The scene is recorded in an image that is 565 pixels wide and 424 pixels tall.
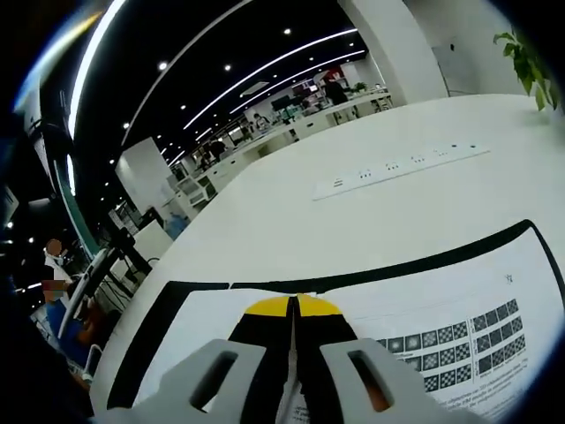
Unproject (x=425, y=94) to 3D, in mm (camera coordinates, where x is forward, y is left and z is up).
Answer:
(1509, -1720, 1548)

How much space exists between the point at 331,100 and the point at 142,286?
14.606ft

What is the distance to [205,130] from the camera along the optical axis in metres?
5.04

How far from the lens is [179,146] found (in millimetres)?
4860

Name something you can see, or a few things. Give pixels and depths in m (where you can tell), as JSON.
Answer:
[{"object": "white power strip", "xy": [398, 168], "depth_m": 0.222}, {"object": "printed page", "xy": [476, 327]}]

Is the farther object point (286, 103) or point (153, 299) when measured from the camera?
point (286, 103)

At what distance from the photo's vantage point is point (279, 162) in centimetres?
60.7

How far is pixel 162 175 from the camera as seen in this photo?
12.540ft

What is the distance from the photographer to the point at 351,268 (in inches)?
5.38

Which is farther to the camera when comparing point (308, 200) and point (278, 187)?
point (278, 187)

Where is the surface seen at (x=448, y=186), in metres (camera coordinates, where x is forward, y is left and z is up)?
(0.142, -0.169, 0.032)

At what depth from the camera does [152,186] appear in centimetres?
353.1

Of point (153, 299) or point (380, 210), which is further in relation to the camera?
point (153, 299)

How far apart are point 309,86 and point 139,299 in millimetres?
5138

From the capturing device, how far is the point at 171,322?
0.18 m

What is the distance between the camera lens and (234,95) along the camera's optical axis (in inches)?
193.82

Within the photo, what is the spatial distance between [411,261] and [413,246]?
0.01 metres

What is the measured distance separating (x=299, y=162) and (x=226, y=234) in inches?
10.83
